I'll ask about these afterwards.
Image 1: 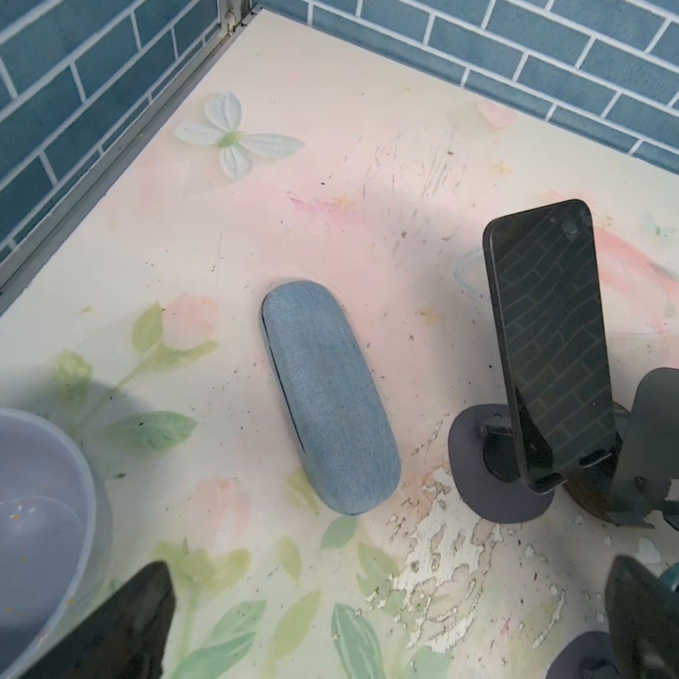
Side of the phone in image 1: right.
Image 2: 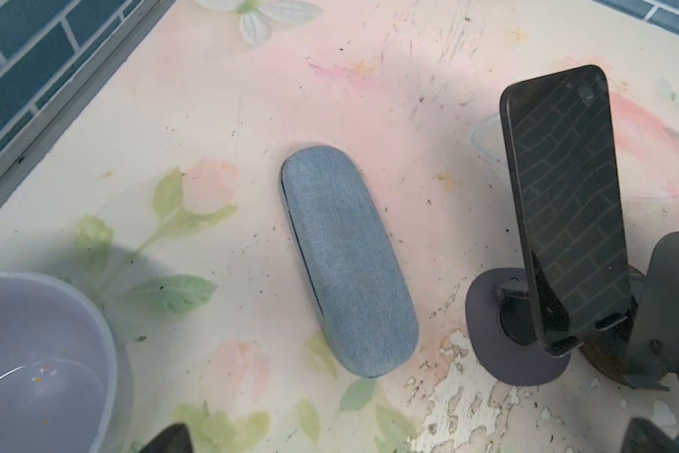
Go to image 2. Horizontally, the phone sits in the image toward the right.
